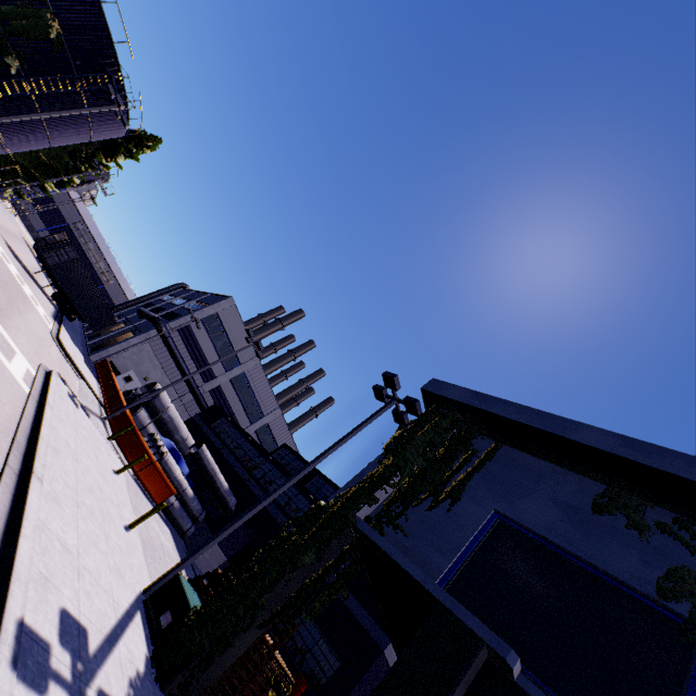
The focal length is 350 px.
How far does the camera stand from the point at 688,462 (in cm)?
741

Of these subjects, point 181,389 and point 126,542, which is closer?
point 126,542

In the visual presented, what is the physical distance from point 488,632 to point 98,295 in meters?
39.2

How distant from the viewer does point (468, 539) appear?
838 centimetres

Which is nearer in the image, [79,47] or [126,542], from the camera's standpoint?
[126,542]

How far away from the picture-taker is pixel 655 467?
752cm

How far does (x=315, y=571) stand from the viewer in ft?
29.2

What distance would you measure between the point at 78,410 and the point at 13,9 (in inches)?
1026

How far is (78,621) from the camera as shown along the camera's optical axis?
219 inches

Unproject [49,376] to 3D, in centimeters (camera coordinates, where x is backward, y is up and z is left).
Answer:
(-1345, -111, 1153)

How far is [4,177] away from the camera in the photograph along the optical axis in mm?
33906

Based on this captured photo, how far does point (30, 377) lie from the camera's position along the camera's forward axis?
11.9m

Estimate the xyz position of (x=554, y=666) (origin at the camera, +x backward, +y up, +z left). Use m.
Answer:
(-6.12, -5.59, -3.62)

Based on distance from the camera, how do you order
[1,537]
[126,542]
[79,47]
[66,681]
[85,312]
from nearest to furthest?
[66,681] → [1,537] → [126,542] → [79,47] → [85,312]

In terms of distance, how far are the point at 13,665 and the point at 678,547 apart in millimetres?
10901

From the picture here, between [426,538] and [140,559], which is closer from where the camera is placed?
[426,538]

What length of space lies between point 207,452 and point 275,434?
84.6 feet

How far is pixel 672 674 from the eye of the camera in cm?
565

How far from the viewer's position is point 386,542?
8359mm

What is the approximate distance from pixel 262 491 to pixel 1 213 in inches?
1507

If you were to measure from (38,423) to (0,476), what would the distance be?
357 cm

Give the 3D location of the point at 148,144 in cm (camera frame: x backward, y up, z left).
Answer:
(-4188, 2454, 2401)

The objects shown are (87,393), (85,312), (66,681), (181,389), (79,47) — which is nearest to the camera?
(66,681)
